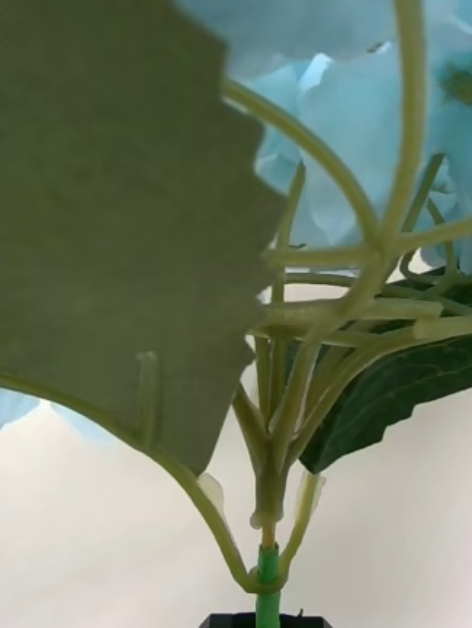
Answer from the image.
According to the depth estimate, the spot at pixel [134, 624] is 25 cm from the camera.
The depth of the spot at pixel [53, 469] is 25 cm.
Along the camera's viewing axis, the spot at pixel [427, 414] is 29 cm out.
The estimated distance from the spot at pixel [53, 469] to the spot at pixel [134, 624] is 8 cm.
